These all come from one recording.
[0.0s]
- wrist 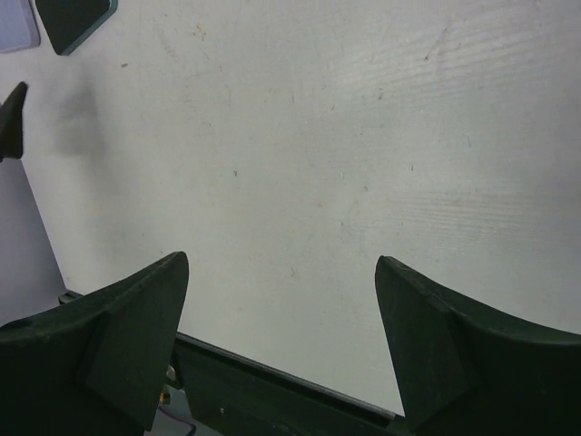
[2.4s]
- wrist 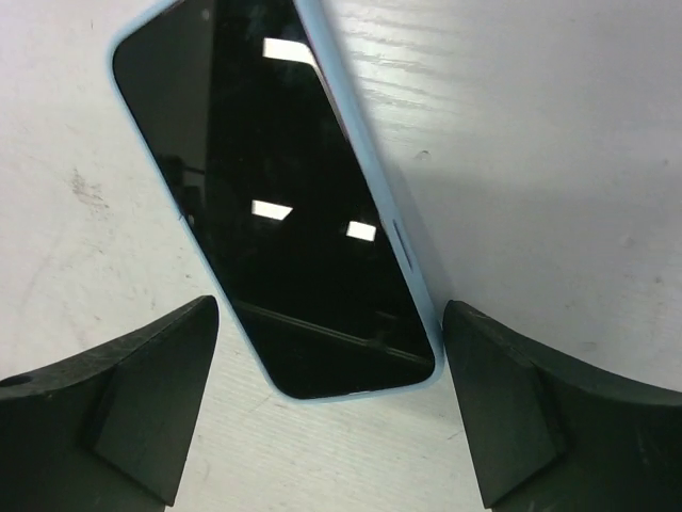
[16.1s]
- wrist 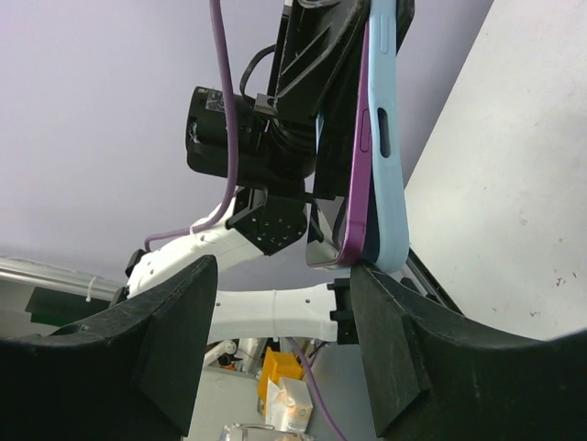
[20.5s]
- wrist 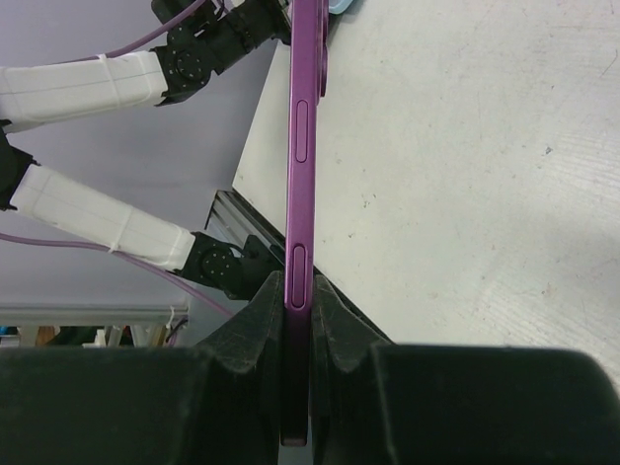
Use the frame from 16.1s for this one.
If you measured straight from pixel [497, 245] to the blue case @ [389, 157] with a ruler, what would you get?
0.376 m.
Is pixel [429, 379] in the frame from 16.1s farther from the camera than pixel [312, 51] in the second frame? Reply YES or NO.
NO.
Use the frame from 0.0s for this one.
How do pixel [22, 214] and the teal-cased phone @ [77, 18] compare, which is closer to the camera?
The teal-cased phone @ [77, 18].
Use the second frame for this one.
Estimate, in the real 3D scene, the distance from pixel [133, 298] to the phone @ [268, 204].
0.093 m.
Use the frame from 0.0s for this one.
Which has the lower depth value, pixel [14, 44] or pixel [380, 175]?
Pixel [380, 175].
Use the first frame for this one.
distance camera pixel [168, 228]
0.434 m.
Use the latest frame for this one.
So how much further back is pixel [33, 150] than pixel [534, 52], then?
0.294 m.
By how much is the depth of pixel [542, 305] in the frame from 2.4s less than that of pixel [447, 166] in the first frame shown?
0.089 m.
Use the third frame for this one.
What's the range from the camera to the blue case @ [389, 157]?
0.136 m.
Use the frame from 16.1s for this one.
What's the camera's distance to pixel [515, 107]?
0.469 m.
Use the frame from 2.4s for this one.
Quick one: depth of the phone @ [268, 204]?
0.144 m.
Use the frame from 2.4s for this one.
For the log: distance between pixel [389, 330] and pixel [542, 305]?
0.052 m.
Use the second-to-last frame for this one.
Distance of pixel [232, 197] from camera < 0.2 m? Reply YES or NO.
NO.
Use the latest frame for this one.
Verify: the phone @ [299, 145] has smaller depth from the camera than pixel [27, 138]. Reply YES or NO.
YES.
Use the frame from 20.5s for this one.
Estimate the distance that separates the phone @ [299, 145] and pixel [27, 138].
0.676 m.
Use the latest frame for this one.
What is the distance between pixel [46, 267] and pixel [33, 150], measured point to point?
0.213 m.
